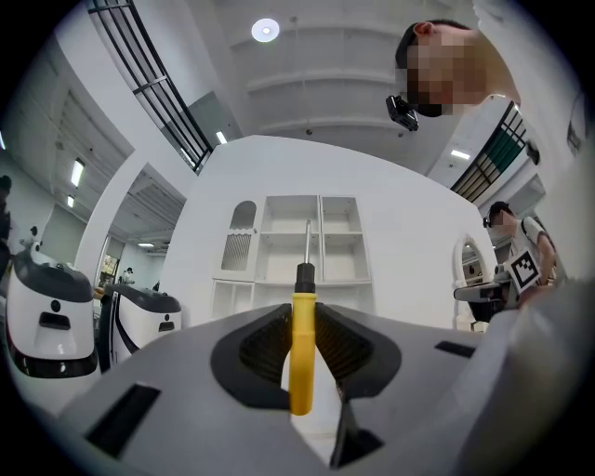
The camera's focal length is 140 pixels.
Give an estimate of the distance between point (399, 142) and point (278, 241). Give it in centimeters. 557.5
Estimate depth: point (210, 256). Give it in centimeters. 120.6
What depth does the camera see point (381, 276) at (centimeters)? 96.0
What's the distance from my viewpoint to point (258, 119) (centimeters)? 356.6
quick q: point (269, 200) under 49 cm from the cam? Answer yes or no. no
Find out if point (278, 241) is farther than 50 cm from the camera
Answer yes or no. yes
